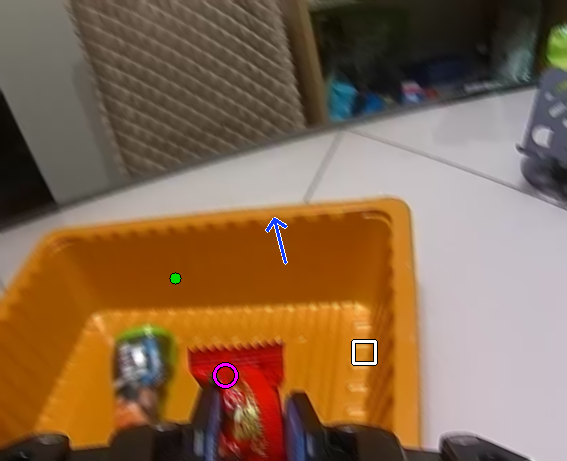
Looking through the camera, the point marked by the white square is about 12.4 inches away.
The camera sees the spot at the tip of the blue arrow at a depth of 13.3 inches.
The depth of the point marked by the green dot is 14.7 inches.
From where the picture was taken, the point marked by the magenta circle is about 5.7 inches away.
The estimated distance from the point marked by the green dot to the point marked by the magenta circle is 9.3 inches.
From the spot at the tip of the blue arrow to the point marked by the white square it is 4.0 inches.
